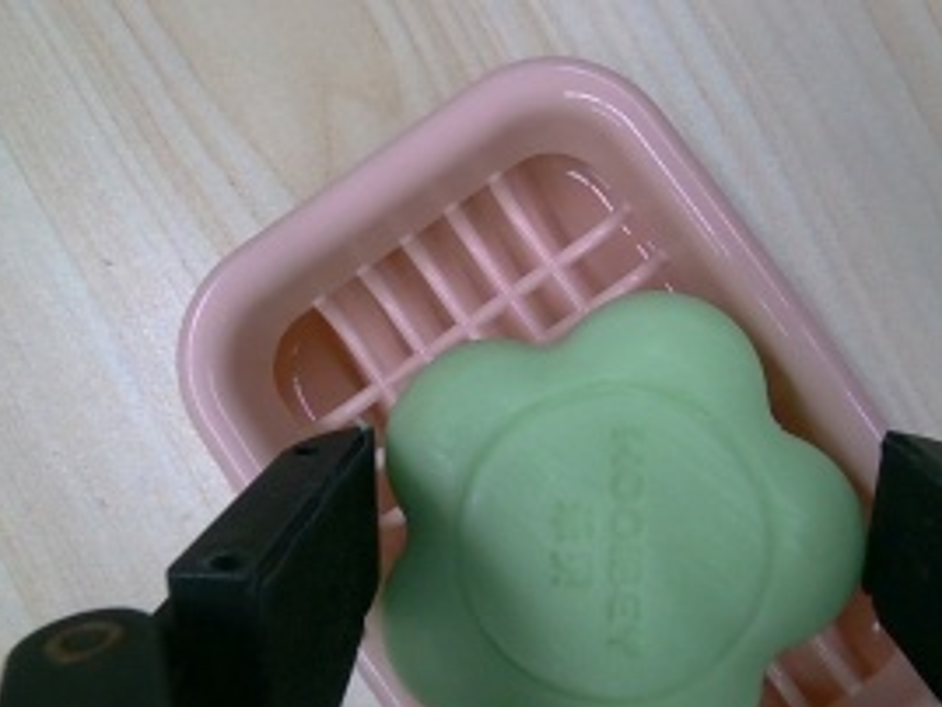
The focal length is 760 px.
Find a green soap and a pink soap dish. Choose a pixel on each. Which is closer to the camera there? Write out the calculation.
Green soap: at (635, 551), depth ~ 9.3 cm
Pink soap dish: at (537, 204), depth ~ 13.2 cm
Depths: 9.3 < 13.2
Closer to the camera: green soap
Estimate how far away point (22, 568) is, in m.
0.15
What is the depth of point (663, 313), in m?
0.10
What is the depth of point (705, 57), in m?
0.14
